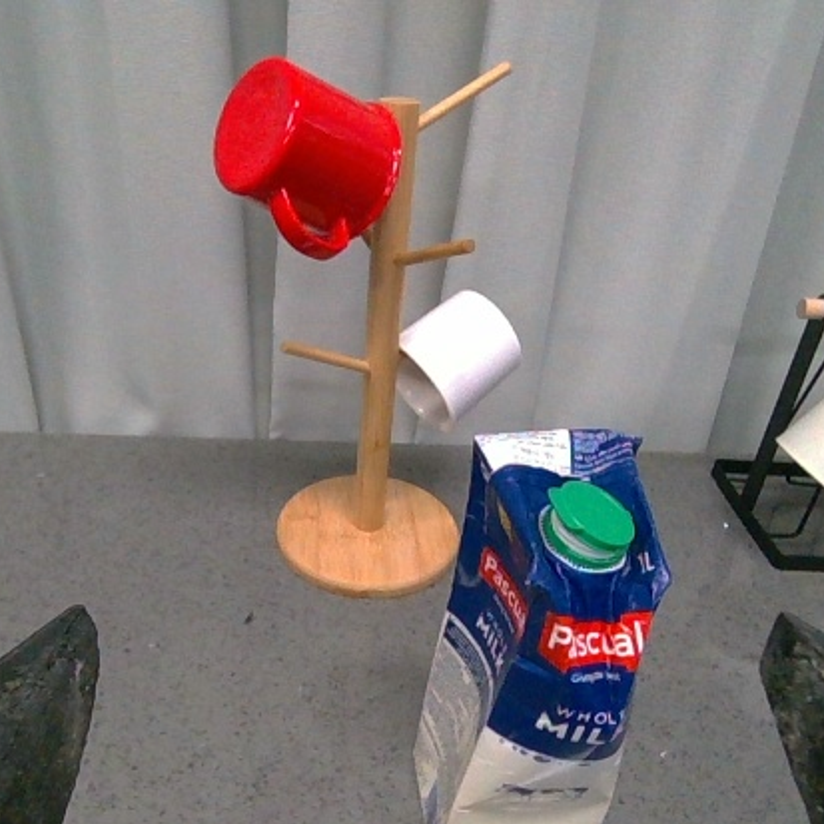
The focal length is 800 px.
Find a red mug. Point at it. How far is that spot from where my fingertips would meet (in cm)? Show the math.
Where the fingertips would meet: at (430, 636), depth ~ 10.2 cm
Red mug: at (304, 148), depth ~ 37.1 cm
Ahead = object depth - fingertip depth = 37.1 - 10.2 = 26.9 cm
Right of the fingertips ~ -3.2 cm
Down from the fingertips ~ -17.9 cm
Straight-line distance = sqrt(ahead**2 + right**2 + down**2) = sqrt(26.9**2 + (-3.2)**2 + (-17.9)**2) = 32.5 cm
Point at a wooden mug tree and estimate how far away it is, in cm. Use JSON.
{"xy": [366, 533], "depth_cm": 56.3}
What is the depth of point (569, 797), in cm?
33.1
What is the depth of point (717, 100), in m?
0.549
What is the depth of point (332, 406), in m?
0.672
